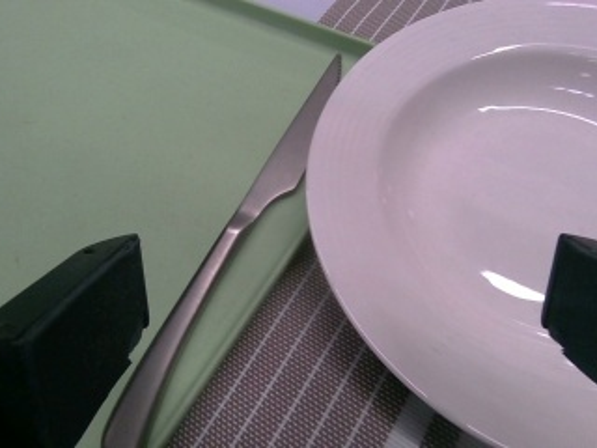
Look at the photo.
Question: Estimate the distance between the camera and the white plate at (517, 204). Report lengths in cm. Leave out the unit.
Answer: 18.4

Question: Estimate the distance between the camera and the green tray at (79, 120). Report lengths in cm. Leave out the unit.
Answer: 25.0

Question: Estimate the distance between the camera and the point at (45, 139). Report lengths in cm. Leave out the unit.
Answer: 24.6

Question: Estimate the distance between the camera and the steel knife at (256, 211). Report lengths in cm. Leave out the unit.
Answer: 20.6

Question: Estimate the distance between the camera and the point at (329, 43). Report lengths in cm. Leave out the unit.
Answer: 24.6

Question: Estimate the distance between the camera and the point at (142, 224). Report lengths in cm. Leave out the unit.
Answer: 21.1

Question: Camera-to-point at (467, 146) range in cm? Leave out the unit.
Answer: 19.9

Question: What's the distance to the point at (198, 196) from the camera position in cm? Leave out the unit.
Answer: 21.5

